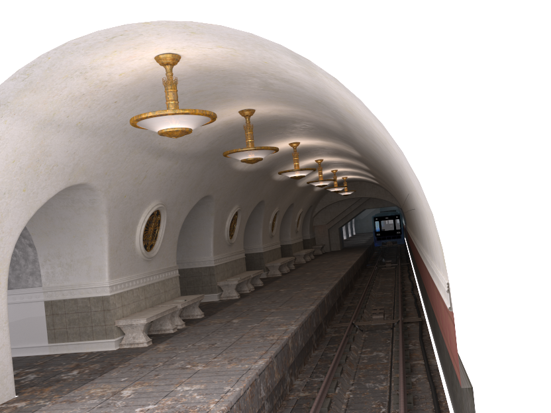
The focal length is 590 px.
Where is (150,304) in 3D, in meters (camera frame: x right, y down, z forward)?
(-2.56, 2.02, 12.15)

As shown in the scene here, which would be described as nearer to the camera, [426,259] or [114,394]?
[114,394]

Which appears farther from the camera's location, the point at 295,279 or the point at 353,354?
the point at 295,279

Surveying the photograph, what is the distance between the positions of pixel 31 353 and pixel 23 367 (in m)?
1.10

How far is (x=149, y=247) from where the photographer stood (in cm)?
1223

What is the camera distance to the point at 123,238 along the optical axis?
1109cm

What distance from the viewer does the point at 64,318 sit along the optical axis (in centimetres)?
1073

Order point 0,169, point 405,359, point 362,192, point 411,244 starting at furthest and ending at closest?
point 362,192 > point 411,244 > point 405,359 > point 0,169

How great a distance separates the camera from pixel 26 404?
7400 mm

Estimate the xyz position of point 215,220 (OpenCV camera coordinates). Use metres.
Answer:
(-1.66, 0.38, 16.36)

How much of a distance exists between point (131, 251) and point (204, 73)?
4.82m

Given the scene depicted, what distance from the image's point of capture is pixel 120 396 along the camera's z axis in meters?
7.31

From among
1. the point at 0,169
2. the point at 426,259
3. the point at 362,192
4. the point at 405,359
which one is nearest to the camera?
the point at 0,169

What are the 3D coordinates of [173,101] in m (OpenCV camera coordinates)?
(-1.18, -1.22, 6.92)

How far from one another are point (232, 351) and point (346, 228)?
48726mm

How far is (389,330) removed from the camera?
15.3 meters

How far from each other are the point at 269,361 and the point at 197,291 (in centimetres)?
832

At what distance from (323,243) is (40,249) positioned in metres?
26.4

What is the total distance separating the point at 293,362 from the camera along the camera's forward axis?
10.9 meters

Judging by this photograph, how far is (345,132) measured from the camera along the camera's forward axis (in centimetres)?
1088

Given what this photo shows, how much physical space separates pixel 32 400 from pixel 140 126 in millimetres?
3781

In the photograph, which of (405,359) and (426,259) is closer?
(426,259)

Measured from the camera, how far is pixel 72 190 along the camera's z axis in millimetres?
9629
